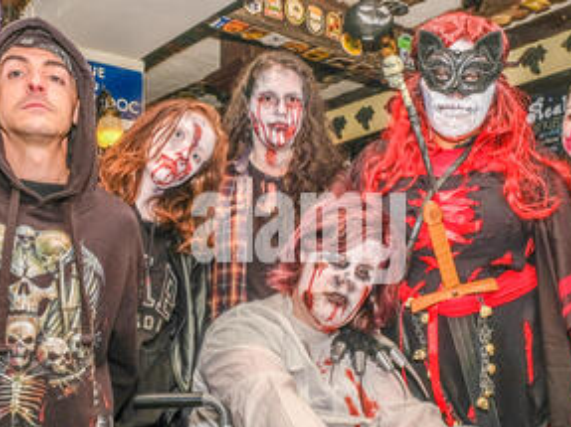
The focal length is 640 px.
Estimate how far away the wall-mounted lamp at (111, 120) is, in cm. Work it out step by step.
Edge pixels: (104, 89), (104, 150)
Real size ≈ 23.7 cm
Size in pixels = 150 - 89 = 61 px
Depth = focal length × real size / size in pixels = 640 × 23.7 / 61 = 248.7 cm
